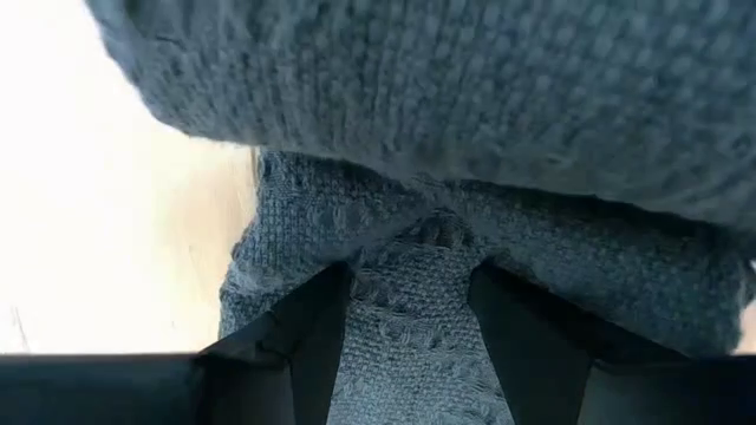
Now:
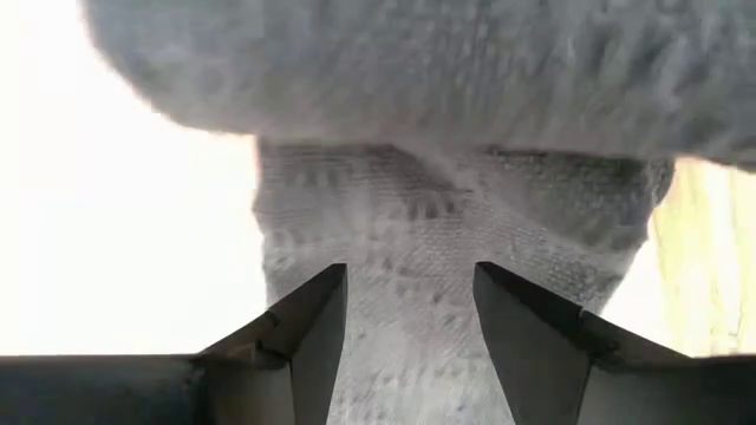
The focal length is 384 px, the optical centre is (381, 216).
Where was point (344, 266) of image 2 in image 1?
on the gripper
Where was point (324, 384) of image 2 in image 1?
on the gripper
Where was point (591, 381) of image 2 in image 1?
on the gripper
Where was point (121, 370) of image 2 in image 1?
on the gripper
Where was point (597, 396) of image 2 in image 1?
on the gripper
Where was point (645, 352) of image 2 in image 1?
on the gripper
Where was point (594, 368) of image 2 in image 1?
on the gripper
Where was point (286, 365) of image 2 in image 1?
on the gripper
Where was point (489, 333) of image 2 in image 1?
on the gripper
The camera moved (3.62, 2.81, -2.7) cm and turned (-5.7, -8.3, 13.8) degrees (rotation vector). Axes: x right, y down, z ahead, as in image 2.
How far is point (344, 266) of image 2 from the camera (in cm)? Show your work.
Same point in image 1: it moves with the camera, so can't triangulate
Depth by eye ≈ 9.9 cm
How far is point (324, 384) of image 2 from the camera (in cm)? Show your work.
Same point in image 1: it moves with the camera, so can't triangulate
Depth by eye ≈ 7.9 cm
